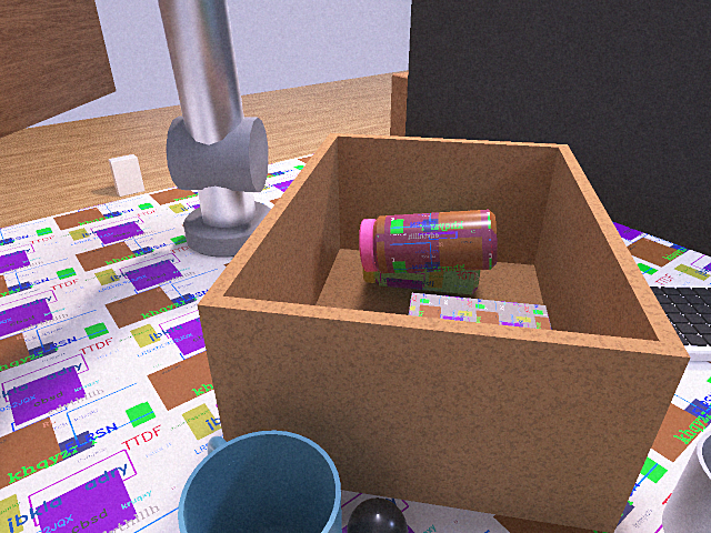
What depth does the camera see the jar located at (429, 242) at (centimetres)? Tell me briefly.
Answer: Approximately 54 cm.
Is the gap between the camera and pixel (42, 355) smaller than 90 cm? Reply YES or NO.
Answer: YES.
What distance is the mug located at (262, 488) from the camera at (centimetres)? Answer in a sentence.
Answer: The mug located at (262, 488) sits about 35 cm away.
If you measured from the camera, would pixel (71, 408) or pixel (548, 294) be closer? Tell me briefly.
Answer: Pixel (71, 408), by the look of it.
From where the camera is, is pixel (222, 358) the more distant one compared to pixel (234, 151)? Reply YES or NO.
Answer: NO.
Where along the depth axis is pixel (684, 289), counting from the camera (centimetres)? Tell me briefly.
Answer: Roughly 63 cm from the viewpoint.
